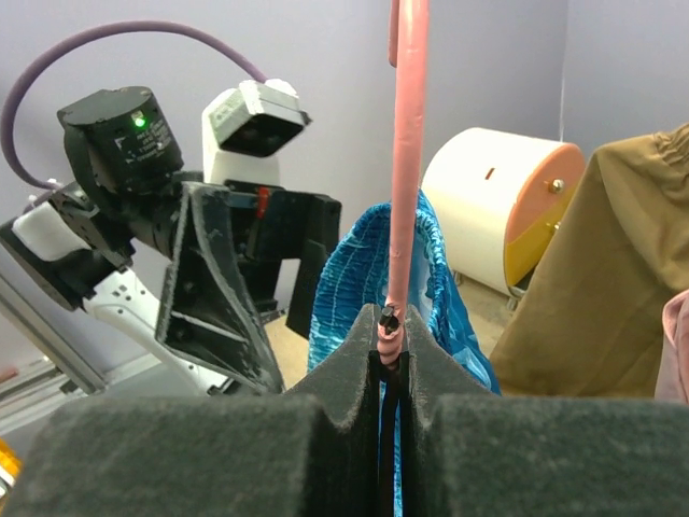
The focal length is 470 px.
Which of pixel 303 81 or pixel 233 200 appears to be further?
pixel 303 81

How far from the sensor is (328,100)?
776mm

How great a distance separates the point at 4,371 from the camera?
39.67 inches

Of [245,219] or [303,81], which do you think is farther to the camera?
[303,81]

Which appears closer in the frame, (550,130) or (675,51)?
(675,51)

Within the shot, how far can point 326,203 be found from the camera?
13.21 inches

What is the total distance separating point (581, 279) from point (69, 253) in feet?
1.85

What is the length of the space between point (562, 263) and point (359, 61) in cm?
48.2

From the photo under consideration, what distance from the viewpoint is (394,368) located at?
3.81 inches

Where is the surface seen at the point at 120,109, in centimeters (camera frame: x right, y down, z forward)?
(-13.6, -9.1, 30.3)

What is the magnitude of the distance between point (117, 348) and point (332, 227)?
68.5 centimetres

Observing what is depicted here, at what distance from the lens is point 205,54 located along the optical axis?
0.68m

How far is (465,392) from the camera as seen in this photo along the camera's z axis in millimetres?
77

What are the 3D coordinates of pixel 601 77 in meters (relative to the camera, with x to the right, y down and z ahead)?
(0.472, -0.335, 0.814)

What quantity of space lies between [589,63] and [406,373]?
943 mm

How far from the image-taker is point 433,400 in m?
0.07

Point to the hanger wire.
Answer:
(407, 162)

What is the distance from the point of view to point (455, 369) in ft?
0.29
